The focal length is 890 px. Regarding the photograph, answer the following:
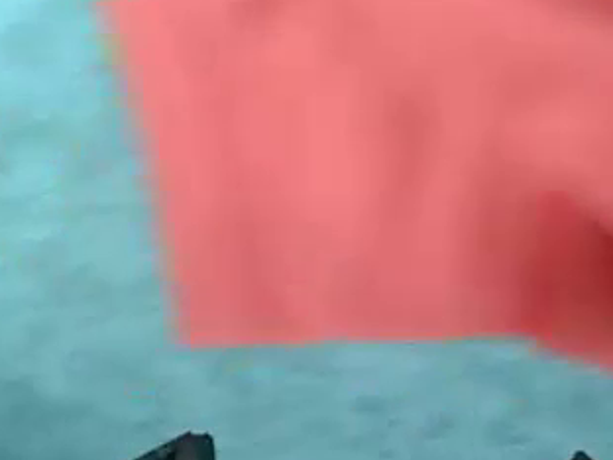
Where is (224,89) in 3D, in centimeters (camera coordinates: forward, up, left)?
(19.3, 3.0, 1.7)

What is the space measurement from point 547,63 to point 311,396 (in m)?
0.09

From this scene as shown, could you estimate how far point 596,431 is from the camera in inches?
8.81

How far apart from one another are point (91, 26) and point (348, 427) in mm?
114

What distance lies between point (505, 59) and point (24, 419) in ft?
0.47

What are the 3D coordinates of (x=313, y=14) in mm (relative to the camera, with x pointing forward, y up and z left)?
(188, 44, -1)

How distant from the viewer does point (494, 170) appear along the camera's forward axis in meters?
0.20

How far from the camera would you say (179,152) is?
0.20 meters

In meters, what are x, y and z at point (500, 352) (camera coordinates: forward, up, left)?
(0.215, -0.030, -0.046)

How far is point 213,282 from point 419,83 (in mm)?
64

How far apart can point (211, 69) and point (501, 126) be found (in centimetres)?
6.3

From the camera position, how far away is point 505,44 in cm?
18.9

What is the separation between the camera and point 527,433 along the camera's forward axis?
0.22 meters

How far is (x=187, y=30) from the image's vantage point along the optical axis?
187 millimetres

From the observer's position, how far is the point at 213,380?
0.22m

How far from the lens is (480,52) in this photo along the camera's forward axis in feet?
0.62

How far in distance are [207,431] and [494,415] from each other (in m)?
0.07

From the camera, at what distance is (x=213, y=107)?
19.4cm
